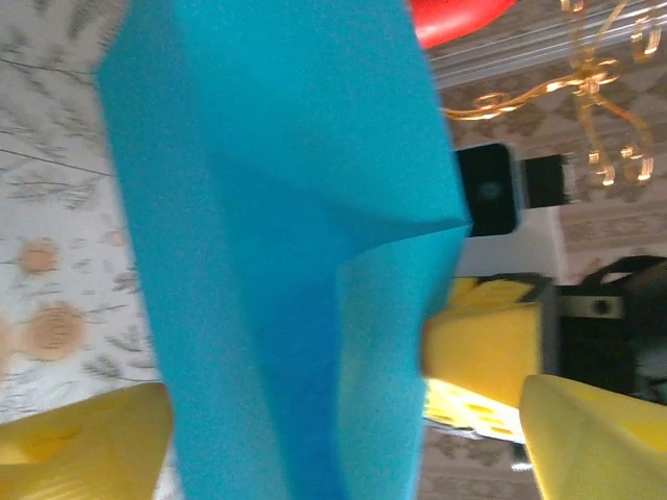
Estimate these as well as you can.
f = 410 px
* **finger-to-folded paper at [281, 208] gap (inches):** 1.9
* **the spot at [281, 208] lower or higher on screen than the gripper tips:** higher
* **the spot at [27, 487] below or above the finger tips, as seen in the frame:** below
